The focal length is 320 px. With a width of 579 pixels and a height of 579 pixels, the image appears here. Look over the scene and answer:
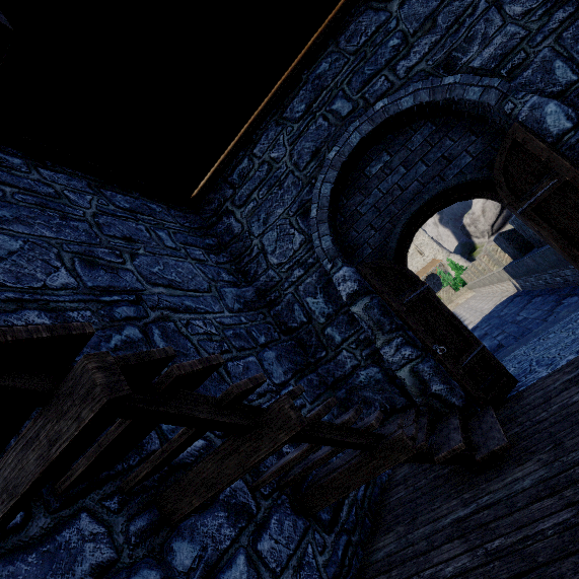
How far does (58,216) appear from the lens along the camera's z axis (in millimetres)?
3537

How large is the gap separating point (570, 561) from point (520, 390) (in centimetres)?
287

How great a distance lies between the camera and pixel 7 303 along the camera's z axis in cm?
242

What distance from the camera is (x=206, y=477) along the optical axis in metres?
1.98

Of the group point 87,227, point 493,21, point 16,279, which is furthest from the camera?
point 493,21

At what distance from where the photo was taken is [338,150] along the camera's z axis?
527 cm

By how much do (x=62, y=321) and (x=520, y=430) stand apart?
4520 mm

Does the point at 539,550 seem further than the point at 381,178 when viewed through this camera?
No

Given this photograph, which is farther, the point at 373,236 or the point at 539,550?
the point at 373,236

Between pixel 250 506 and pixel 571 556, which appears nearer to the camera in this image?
pixel 571 556

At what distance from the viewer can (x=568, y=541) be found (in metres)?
1.90

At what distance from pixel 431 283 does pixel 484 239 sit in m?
12.4

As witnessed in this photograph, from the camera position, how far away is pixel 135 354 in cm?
139

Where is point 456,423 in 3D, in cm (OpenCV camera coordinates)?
(195, 157, 378)

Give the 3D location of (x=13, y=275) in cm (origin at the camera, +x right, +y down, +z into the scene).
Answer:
(-228, -11, 263)

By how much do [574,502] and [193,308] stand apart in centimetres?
391

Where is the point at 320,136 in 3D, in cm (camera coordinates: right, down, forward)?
(51, -253, 550)

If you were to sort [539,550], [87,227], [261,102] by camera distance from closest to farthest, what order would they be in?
[539,550] → [87,227] → [261,102]

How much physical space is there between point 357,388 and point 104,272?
3.92 metres

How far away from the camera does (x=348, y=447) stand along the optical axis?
8.41 ft

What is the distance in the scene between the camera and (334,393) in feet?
16.9

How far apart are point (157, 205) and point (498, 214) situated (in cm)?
6706

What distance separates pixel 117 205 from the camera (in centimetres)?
461
